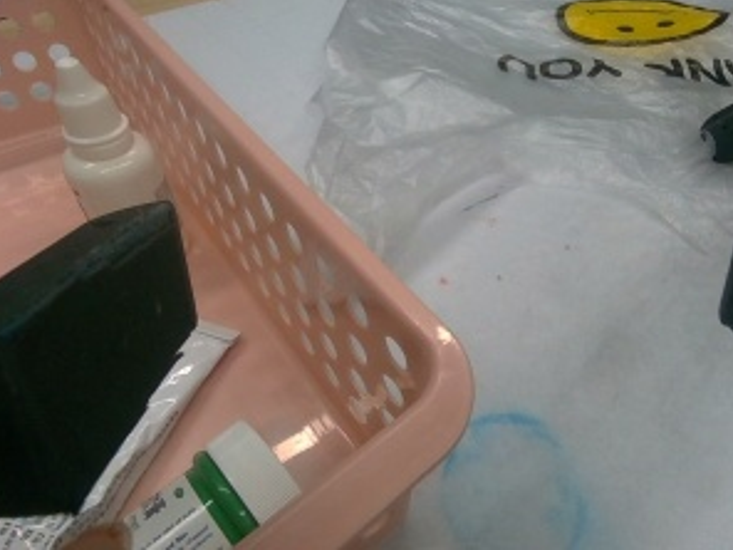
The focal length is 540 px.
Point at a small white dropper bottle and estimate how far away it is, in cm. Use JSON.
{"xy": [112, 169], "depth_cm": 18.2}
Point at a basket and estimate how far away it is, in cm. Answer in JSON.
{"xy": [345, 370], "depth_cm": 15.3}
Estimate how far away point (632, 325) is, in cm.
21.2
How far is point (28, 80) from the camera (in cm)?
25.8
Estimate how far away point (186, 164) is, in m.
0.21
